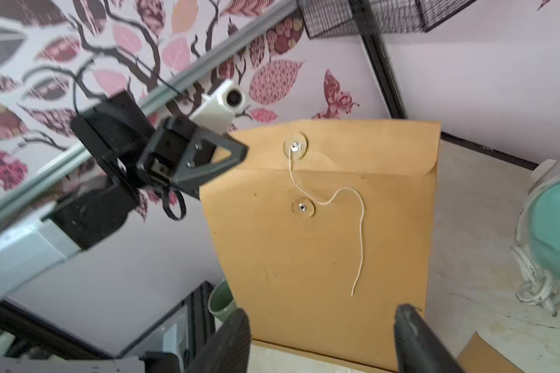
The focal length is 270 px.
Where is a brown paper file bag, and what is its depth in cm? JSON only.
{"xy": [287, 254], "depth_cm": 28.1}
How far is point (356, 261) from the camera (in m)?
0.26
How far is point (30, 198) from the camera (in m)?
0.55
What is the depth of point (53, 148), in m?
0.55
